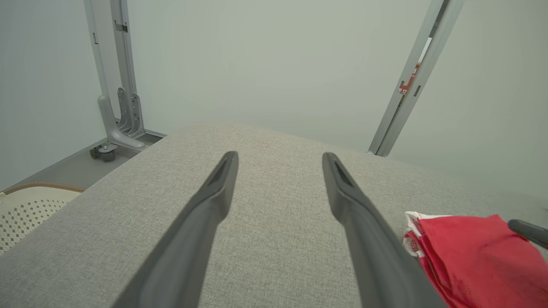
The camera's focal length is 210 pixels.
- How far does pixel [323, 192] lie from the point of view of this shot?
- 315 mm
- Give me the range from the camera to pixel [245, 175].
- 326 mm
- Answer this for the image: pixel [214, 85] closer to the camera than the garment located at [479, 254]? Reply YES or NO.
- NO
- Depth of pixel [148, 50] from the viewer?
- 780 mm
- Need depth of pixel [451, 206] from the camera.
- 335 mm
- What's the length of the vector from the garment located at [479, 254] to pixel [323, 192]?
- 179 mm
